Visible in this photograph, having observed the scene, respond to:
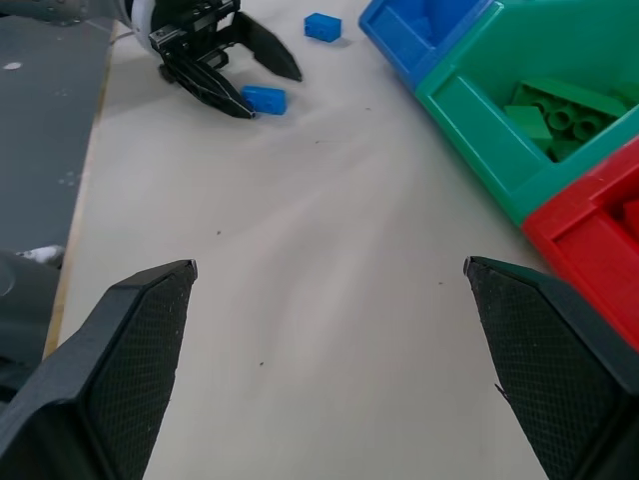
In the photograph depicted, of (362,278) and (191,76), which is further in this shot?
(191,76)

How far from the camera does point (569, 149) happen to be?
0.756 feet

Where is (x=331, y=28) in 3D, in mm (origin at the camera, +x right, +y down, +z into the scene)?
(16, -195, 364)

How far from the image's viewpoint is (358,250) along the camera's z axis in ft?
0.679

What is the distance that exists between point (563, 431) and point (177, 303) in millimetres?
78

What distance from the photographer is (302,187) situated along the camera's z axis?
0.242 meters

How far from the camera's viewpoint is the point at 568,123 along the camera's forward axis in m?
0.241

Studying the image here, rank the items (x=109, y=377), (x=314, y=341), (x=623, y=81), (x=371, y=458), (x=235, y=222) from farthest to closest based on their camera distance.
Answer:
(x=623, y=81) > (x=235, y=222) > (x=314, y=341) > (x=371, y=458) > (x=109, y=377)

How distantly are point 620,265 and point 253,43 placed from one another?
29.2 centimetres

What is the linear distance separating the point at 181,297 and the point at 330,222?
5.44 inches

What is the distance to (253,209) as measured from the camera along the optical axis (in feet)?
0.751

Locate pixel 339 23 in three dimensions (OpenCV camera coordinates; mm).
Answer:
(24, -204, 373)

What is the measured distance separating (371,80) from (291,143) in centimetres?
10.6

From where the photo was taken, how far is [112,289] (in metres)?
0.074

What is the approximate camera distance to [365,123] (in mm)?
286

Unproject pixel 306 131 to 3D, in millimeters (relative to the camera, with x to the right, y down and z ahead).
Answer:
(-6, -76, 282)

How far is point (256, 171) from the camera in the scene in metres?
0.253

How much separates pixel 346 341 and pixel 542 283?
10.8 cm

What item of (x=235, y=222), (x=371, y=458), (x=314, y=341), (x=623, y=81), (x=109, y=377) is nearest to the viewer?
(x=109, y=377)

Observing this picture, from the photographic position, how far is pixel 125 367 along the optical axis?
63 mm

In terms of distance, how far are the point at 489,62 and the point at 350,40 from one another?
170 millimetres

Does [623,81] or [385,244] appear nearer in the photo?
[385,244]

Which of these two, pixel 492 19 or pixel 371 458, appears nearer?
pixel 371 458
